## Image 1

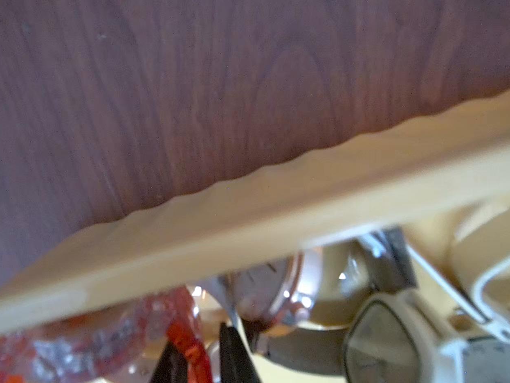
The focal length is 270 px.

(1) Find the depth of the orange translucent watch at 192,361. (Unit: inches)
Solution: Approximately 3.3 in.
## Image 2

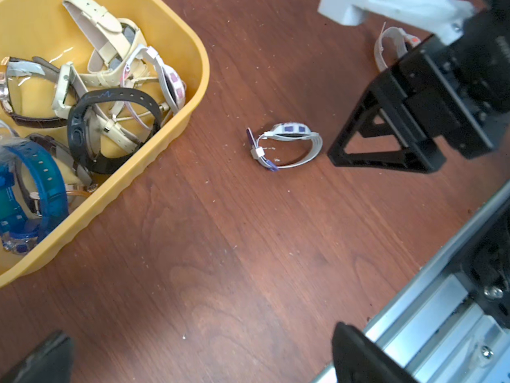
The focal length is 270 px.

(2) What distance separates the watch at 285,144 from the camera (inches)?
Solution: Somewhere near 11.3 in.
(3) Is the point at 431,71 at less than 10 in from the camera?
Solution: Yes
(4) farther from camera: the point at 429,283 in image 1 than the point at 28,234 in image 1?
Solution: Yes
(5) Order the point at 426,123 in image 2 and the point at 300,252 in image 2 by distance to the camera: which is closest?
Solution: The point at 426,123 in image 2 is closer.
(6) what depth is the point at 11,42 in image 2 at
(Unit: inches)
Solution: Close to 7.6 in.
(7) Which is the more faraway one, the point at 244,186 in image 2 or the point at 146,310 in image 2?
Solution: the point at 244,186 in image 2
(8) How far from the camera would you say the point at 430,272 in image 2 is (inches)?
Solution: The point at 430,272 in image 2 sits about 11.8 in away.
